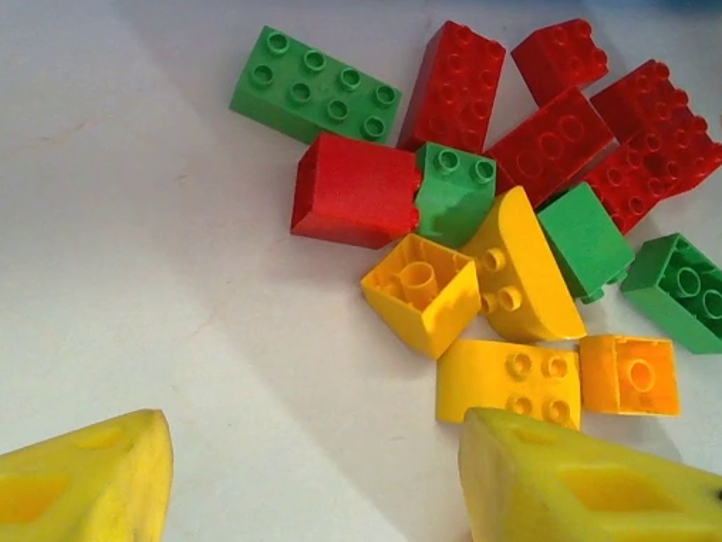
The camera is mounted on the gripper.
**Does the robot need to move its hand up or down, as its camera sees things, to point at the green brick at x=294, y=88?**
up

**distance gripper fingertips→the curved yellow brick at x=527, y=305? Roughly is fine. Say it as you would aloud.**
one hundred forty-four millimetres

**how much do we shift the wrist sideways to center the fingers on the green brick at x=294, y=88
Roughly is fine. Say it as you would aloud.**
seven millimetres left

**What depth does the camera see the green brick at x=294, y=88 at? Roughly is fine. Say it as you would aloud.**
two hundred nineteen millimetres

